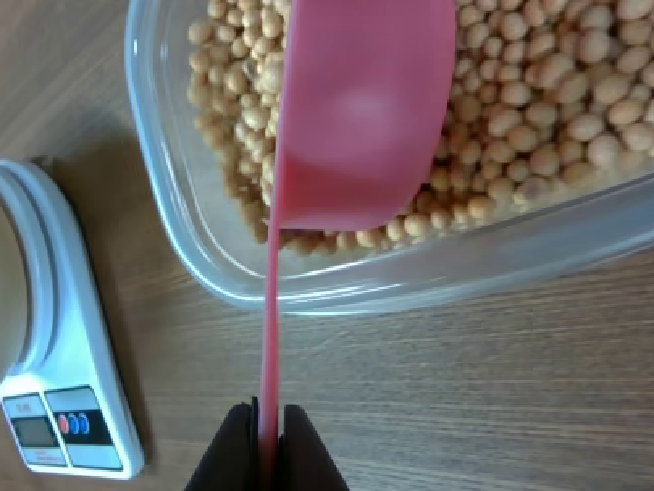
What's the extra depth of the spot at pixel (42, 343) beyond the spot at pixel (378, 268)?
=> 173 mm
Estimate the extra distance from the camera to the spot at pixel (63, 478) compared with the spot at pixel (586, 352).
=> 212 mm
